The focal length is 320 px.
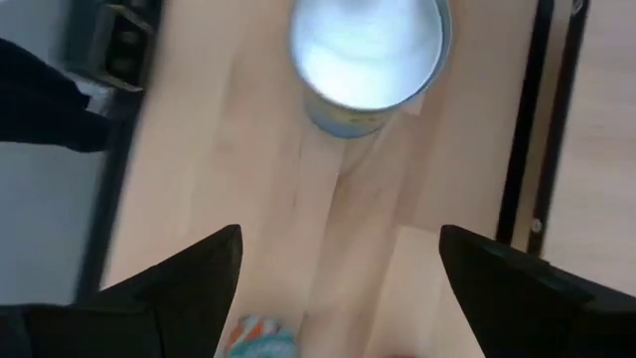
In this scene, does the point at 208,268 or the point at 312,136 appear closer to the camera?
the point at 208,268

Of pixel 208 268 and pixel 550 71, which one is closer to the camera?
pixel 208 268

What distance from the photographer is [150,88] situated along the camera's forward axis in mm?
223

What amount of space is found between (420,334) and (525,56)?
207 mm

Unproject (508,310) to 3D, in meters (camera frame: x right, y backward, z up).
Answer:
(0.046, -0.075, -0.031)

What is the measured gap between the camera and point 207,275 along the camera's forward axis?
7.8 centimetres

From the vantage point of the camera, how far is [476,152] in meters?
0.222

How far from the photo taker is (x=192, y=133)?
22.4 cm

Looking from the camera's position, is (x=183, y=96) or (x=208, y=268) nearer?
(x=208, y=268)

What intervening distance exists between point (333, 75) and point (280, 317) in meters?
0.175

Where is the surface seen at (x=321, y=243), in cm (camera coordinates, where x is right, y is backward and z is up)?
(0.4, -22.6, -4.3)

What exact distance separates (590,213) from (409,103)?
0.471 ft

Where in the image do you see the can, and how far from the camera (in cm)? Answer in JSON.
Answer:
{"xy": [368, 60], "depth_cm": 12.4}

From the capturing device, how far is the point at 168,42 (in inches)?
8.76

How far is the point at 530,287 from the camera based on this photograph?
0.068 meters

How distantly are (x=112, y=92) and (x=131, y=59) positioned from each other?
0.037 meters

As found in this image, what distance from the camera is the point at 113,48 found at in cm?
18.8

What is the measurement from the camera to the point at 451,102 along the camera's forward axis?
22.1 centimetres
